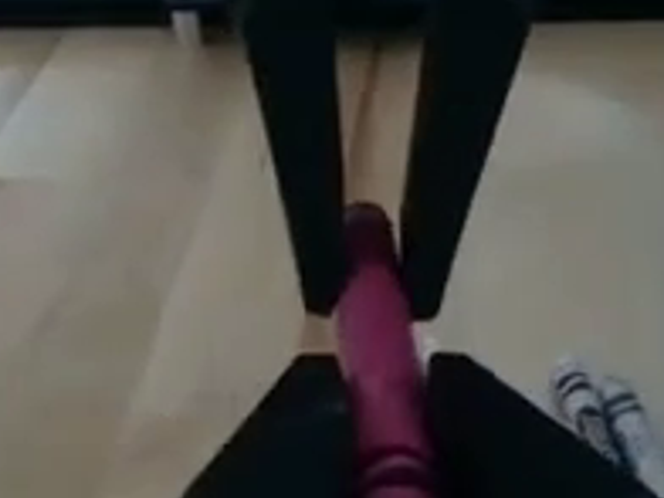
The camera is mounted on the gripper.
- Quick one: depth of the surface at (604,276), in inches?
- About 13.1 inches.
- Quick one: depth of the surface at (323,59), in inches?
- About 5.1 inches.
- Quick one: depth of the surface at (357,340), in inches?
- About 4.5 inches.
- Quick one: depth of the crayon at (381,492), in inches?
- About 3.5 inches.
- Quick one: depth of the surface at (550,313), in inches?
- About 12.7 inches.
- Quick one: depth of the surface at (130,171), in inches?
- About 15.6 inches.
